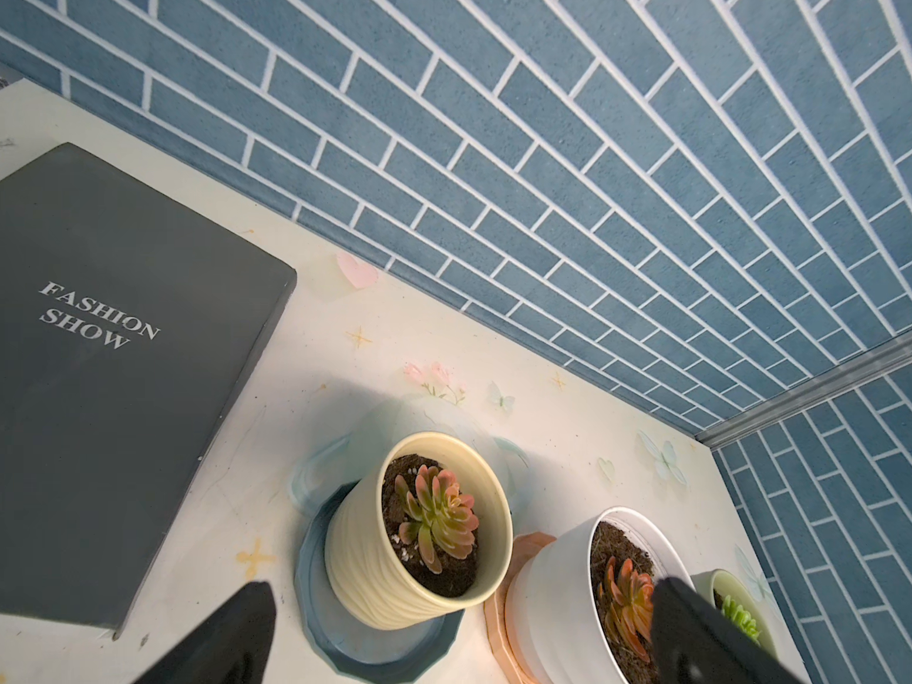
vertical aim offset for the grey-blue saucer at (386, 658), gripper frame (cm): 21.5 down
L/R of the grey book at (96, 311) w.r.t. gripper: left
the succulent at (445, 523) forward offset from fingertips along the approach axis (cm): 11.8
end effector advance needed to reach the grey book (cm): 18.1
